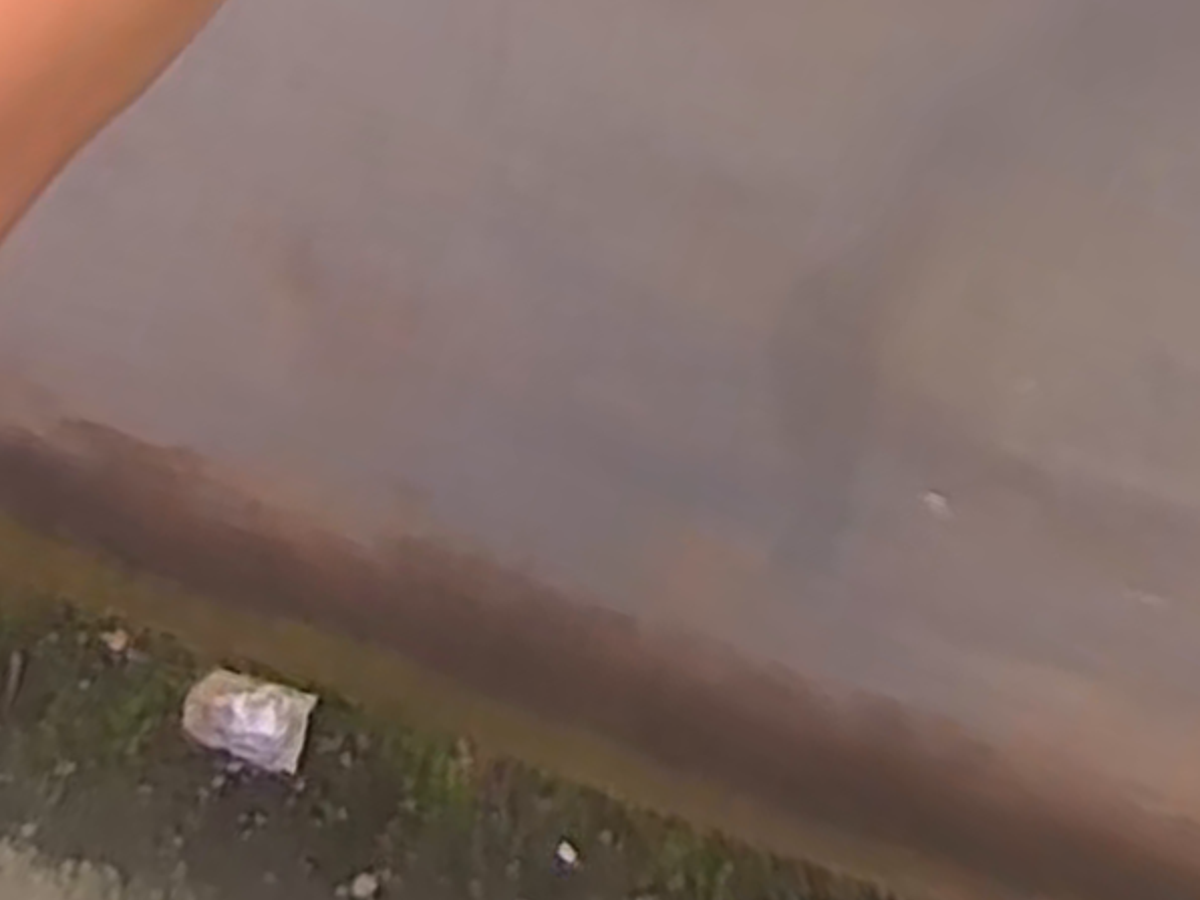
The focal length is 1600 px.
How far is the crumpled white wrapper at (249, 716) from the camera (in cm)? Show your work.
Opposite edges: (182, 704), (307, 738)
Real size ≈ 12.5 cm
Size in the image = √((307 − 182)² + (738 − 704)²) = 130 px
Distance from the camera = focal length × real size / size in the image = 1600 × 12.5 / 130 = 153.8 cm
